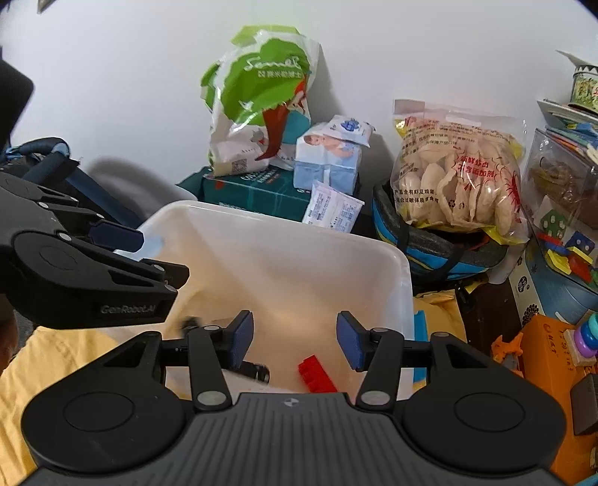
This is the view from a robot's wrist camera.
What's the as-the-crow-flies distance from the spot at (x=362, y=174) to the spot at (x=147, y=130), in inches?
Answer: ~24.4 inches
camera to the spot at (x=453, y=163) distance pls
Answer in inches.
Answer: ~13.5 inches
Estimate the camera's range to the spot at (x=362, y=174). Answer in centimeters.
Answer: ~56.7 centimeters
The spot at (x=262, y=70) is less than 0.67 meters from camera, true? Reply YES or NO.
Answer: YES
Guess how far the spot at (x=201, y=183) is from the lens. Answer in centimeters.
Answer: ~49.1 centimeters
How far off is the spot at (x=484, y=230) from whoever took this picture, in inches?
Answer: ~14.4 inches
